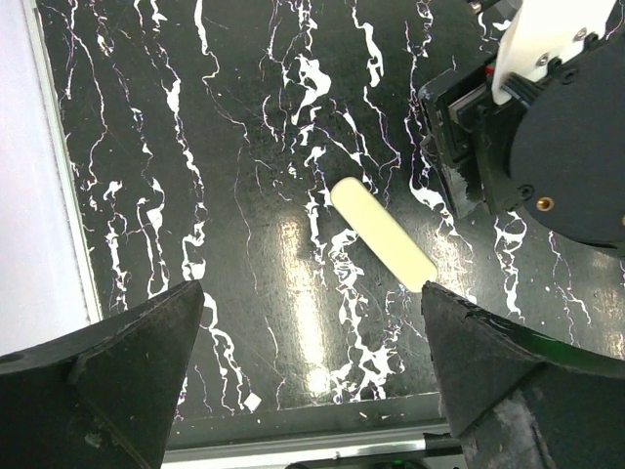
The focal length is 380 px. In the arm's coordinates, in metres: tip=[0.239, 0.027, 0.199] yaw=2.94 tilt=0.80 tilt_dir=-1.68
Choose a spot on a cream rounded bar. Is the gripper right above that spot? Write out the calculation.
Cream rounded bar: pixel (354, 202)
Going straight down, the gripper lands at: (331, 245)
Error right in the image ≈ 0.019 m
Error up in the image ≈ 0.037 m
Image right, in the arm's axes = (cos(yaw), sin(yaw)) = (cos(2.94), sin(2.94)) = (-0.980, 0.200)
Image up, in the arm's axes = (-sin(yaw), cos(yaw)) = (-0.200, -0.980)
Move = error right × image right + error up × image up = 0.019 × (-0.980, 0.200) + 0.037 × (-0.200, -0.980) = (-0.026, -0.032) m
New position = tip + move = (0.239, 0.027) + (-0.026, -0.032) = (0.213, -0.005) m
Distance to move = √((-0.026)² + (-0.032)²) = 0.041 m
Lined up (within 0.02 m)? 0.041 ≥ 0.02, so no
